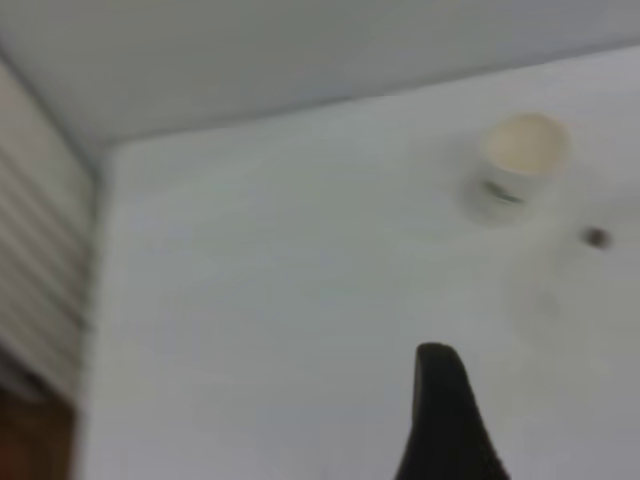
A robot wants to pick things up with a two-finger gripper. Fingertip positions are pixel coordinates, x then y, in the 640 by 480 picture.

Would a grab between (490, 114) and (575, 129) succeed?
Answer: No

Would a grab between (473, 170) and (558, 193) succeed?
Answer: Yes

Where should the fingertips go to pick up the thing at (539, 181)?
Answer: [[479, 154], [565, 170]]

